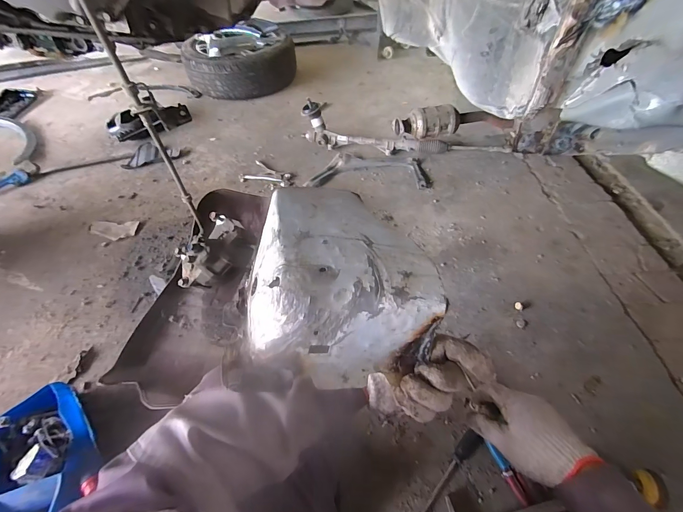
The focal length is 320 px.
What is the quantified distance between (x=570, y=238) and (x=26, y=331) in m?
1.808

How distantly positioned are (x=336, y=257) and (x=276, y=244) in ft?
0.201

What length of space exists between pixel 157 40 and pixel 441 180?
1.094 metres

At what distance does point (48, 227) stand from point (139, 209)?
0.350 meters

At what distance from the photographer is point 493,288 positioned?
3.408 feet

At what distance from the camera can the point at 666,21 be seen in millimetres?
209

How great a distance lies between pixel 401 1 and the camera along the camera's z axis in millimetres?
423

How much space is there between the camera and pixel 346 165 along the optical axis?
146.5 centimetres

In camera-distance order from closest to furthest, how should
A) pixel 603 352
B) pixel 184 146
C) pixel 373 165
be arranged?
pixel 603 352 < pixel 373 165 < pixel 184 146

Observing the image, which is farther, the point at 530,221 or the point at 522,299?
the point at 530,221

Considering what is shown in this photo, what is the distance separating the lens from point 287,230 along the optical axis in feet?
1.061

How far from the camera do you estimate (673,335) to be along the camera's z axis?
0.916 m

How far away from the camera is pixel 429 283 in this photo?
320 mm

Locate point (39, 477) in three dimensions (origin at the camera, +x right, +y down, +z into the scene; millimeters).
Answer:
(-634, 464, 663)

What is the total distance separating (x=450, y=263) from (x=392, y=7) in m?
0.829

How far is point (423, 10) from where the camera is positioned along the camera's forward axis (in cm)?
42.8

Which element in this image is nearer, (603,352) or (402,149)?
(603,352)

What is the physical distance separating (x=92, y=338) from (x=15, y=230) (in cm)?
69.5

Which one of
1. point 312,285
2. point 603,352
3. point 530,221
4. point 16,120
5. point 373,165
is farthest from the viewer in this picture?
point 16,120

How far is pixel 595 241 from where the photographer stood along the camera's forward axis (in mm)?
1168

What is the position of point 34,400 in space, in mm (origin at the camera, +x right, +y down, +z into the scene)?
(-754, 354, 775)

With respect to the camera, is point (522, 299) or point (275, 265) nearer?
point (275, 265)

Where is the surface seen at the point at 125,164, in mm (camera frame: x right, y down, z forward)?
(-1029, -436, 1505)
